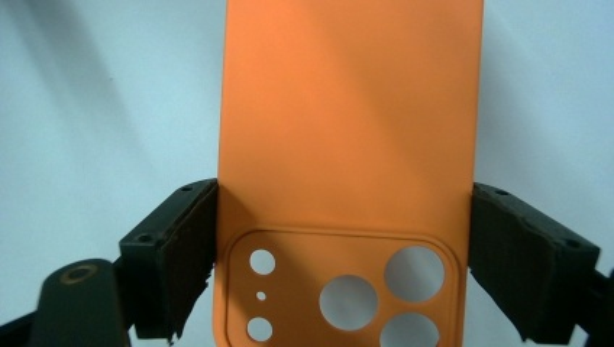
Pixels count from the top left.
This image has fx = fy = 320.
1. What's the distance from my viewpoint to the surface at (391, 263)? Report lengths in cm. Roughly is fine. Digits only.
15
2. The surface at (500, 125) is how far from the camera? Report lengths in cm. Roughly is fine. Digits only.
15
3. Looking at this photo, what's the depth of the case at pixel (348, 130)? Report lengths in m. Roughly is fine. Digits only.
0.08
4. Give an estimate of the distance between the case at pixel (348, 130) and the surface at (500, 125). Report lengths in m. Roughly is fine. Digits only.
0.11
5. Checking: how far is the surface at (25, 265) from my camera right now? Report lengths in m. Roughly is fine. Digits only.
0.17
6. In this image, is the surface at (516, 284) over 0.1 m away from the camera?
no
